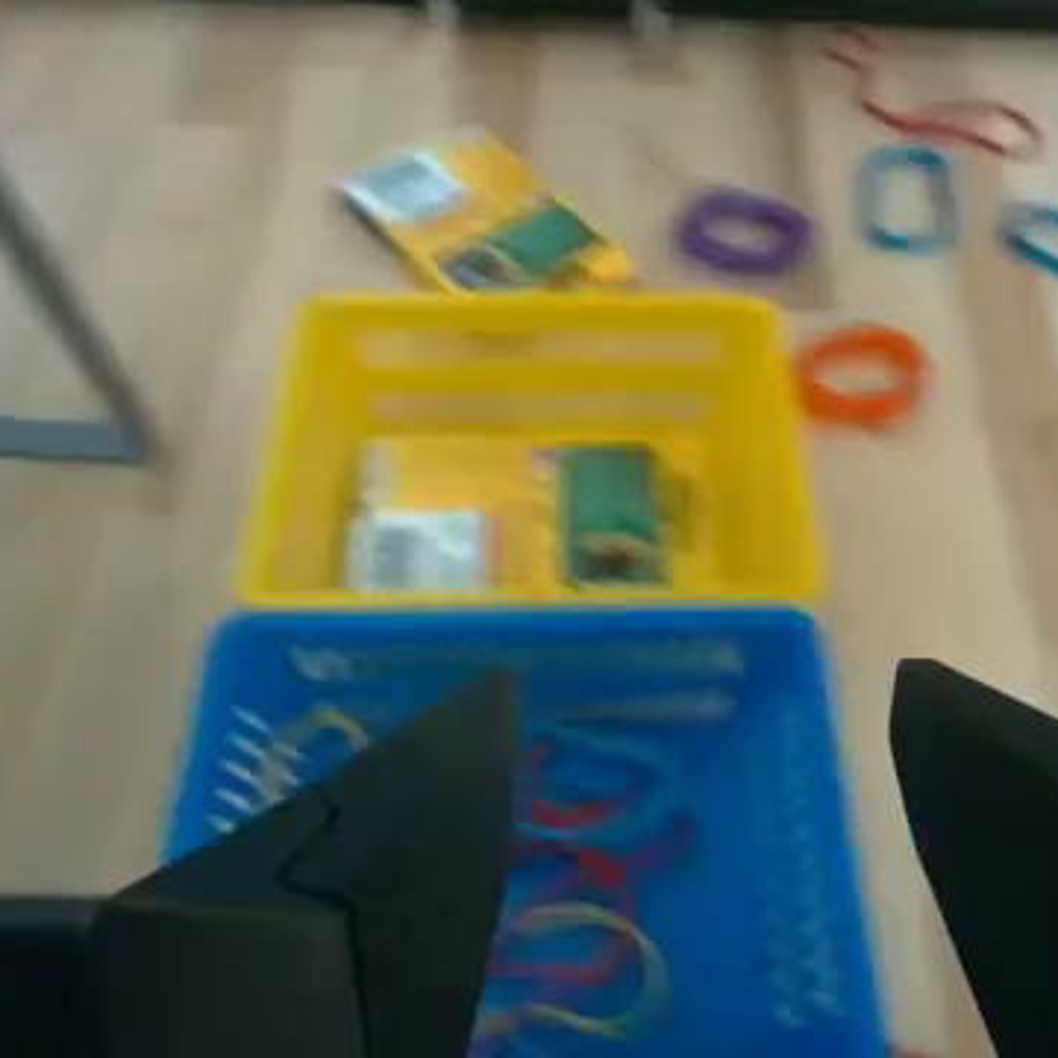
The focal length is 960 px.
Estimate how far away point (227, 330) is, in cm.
36.9
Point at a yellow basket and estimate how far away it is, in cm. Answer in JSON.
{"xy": [545, 368], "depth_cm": 32.4}
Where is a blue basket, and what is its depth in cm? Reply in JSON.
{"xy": [753, 924], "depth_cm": 25.4}
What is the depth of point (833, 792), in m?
0.22
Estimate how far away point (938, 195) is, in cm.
43.3
